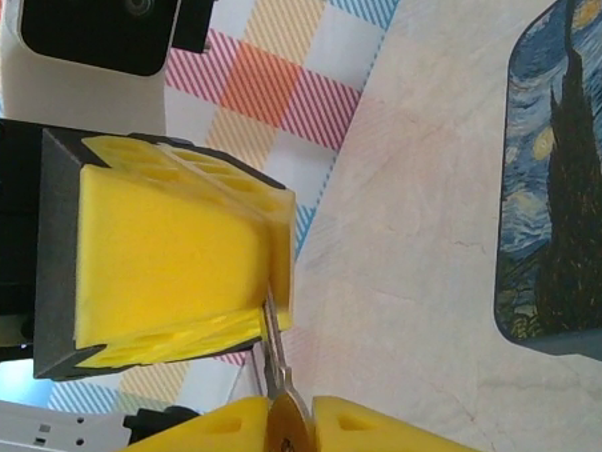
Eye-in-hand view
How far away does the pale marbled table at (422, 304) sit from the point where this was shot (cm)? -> 36.3 cm.
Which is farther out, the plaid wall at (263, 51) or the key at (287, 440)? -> The plaid wall.
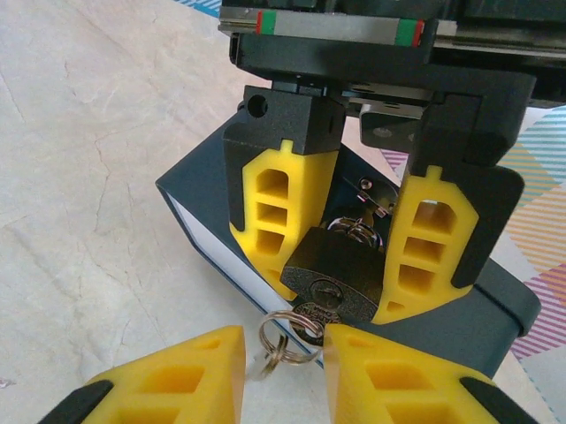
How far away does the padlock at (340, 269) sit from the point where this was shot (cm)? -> 11.3 cm.
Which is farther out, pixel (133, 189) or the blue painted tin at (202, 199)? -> Pixel (133, 189).
